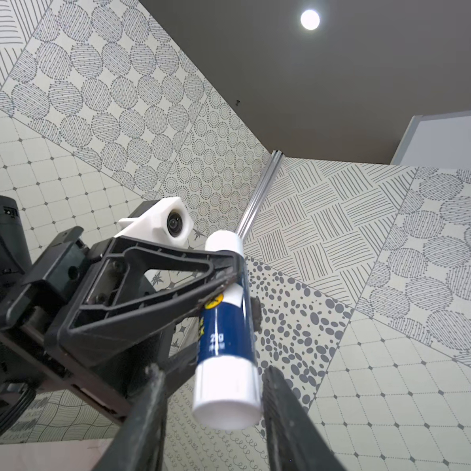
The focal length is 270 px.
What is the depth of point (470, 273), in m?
0.47
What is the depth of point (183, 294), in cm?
11.6
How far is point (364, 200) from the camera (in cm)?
65.3
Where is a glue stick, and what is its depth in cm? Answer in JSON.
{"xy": [223, 324], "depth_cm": 10.7}
